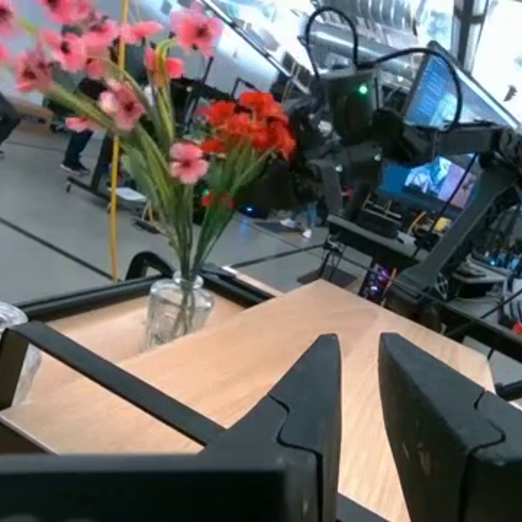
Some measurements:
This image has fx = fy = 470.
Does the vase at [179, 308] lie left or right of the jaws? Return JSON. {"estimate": "left"}
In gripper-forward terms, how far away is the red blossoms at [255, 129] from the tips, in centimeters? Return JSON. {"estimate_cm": 39.7}
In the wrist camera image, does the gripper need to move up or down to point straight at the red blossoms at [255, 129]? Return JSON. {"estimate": "up"}
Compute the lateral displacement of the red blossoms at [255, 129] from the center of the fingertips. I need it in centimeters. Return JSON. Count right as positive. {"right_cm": -6.9}
